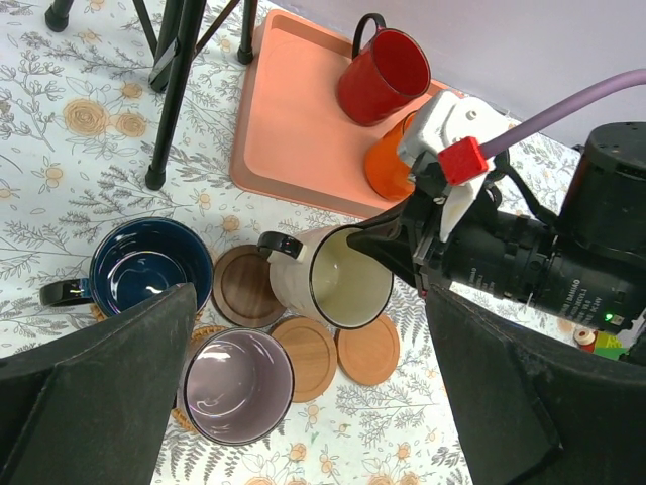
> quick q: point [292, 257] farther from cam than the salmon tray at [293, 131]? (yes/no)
No
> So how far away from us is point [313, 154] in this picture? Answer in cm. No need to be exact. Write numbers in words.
Forty-eight centimetres
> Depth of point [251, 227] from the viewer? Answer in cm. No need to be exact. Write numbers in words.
Forty-four centimetres
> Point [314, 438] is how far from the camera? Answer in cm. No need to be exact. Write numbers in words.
Forty-two centimetres
